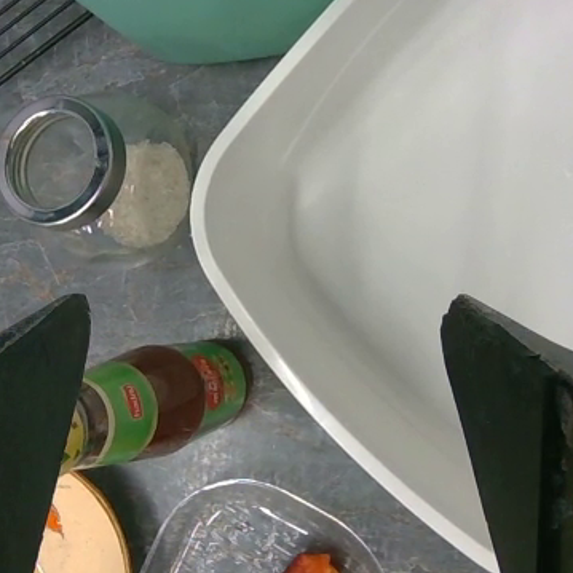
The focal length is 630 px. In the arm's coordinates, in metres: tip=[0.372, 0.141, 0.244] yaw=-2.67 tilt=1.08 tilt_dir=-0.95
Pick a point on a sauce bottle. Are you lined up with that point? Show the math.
Sauce bottle: at (155, 398)
Spot straight below the gripper: (367, 331)
Offset right in the picture ≈ -0.076 m
Offset up in the picture ≈ -0.030 m
Picture right, in the arm's axes = (cos(yaw), sin(yaw)) = (cos(-2.67), sin(-2.67)) = (-0.891, -0.454)
Picture up, in the arm's axes = (-sin(yaw), cos(yaw)) = (0.454, -0.891)
Move = offset right * picture right + offset up * picture up = -0.076 * (-0.891, -0.454) + (-0.030) * (0.454, -0.891) = (0.054, 0.061) m
New position = tip + move = (0.372, 0.141) + (0.054, 0.061) = (0.426, 0.202) m
Distance to move = sqrt(0.054^2 + 0.061^2) = 0.081 m
Lined up (within 0.02 m)? 0.081 >= 0.02, so no
